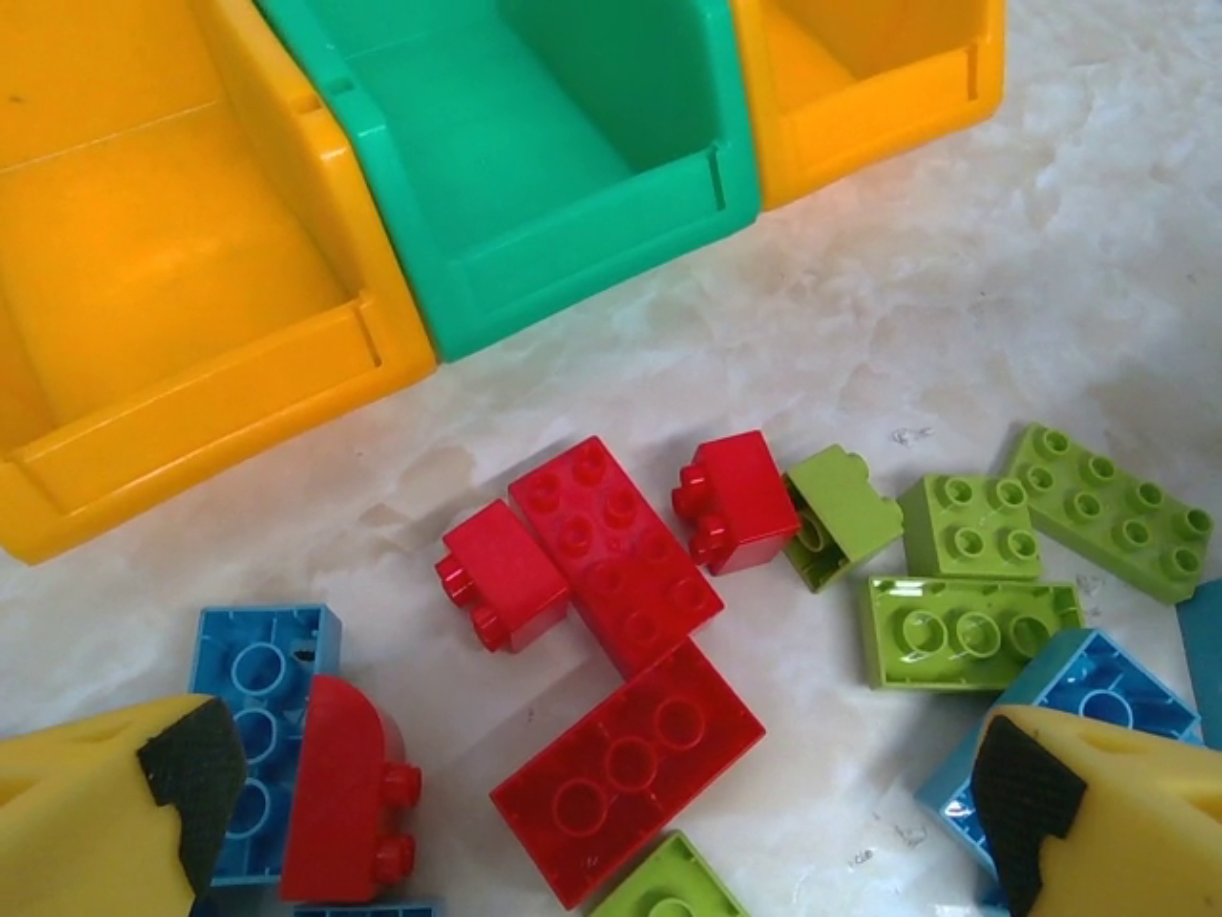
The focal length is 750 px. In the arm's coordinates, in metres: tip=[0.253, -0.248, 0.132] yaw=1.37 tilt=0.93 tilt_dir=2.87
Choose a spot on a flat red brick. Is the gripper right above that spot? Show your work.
Flat red brick: at (631, 765)
Where the gripper would land: (560, 793)
Error right in the picture ~ 0.018 m
Error up in the picture ~ 0.007 m
Picture right, in the arm's axes = (cos(yaw), sin(yaw)) = (cos(1.37), sin(1.37)) = (0.199, 0.980)
Picture up, in the arm's axes = (-sin(yaw), cos(yaw)) = (-0.980, 0.199)
Move = error right * picture right + error up * picture up = 0.018 * (0.199, 0.980) + 0.007 * (-0.980, 0.199) = (-0.003, 0.019) m
New position = tip + move = (0.253, -0.248) + (-0.003, 0.019) = (0.250, -0.229) m
Length of the move = sqrt((-0.003)**2 + 0.019**2) = 0.019 m
Lined up (within 0.02 m)? 0.019 < 0.02, so yes
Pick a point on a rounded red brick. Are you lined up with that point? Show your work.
Rounded red brick: at (344, 784)
Where the gripper would land: (560, 793)
Error right in the picture ~ -0.049 m
Error up in the picture ~ 0.000 m
Picture right, in the arm's axes = (cos(yaw), sin(yaw)) = (cos(1.37), sin(1.37)) = (0.199, 0.980)
Picture up, in the arm's axes = (-sin(yaw), cos(yaw)) = (-0.980, 0.199)
Move = error right * picture right + error up * picture up = -0.049 * (0.199, 0.980) + 0.000 * (-0.980, 0.199) = (-0.010, -0.048) m
New position = tip + move = (0.253, -0.248) + (-0.010, -0.048) = (0.243, -0.296) m
Length of the move = sqrt((-0.010)**2 + (-0.048)**2) = 0.049 m
Lined up (within 0.02 m)? 0.049 >= 0.02, so no
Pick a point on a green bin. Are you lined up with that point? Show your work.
Green bin: at (516, 153)
Where the gripper would land: (560, 793)
Error right in the picture ~ -0.025 m
Error up in the picture ~ 0.231 m
Picture right, in the arm's axes = (cos(yaw), sin(yaw)) = (cos(1.37), sin(1.37)) = (0.199, 0.980)
Picture up, in the arm's axes = (-sin(yaw), cos(yaw)) = (-0.980, 0.199)
Move = error right * picture right + error up * picture up = -0.025 * (0.199, 0.980) + 0.231 * (-0.980, 0.199) = (-0.231, 0.021) m
New position = tip + move = (0.253, -0.248) + (-0.231, 0.021) = (0.022, -0.227) m
Length of the move = sqrt((-0.231)**2 + 0.021**2) = 0.232 m
Lined up (within 0.02 m)? 0.232 >= 0.02, so no
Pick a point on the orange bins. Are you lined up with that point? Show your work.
Orange bins: at (172, 268)
Where the gripper would land: (560, 793)
Error right in the picture ~ -0.141 m
Error up in the picture ~ 0.166 m
Picture right, in the arm's axes = (cos(yaw), sin(yaw)) = (cos(1.37), sin(1.37)) = (0.199, 0.980)
Picture up, in the arm's axes = (-sin(yaw), cos(yaw)) = (-0.980, 0.199)
Move = error right * picture right + error up * picture up = -0.141 * (0.199, 0.980) + 0.166 * (-0.980, 0.199) = (-0.191, -0.105) m
New position = tip + move = (0.253, -0.248) + (-0.191, -0.105) = (0.062, -0.353) m
Length of the move = sqrt((-0.191)**2 + (-0.105)**2) = 0.218 m
Lined up (within 0.02 m)? 0.218 >= 0.02, so no
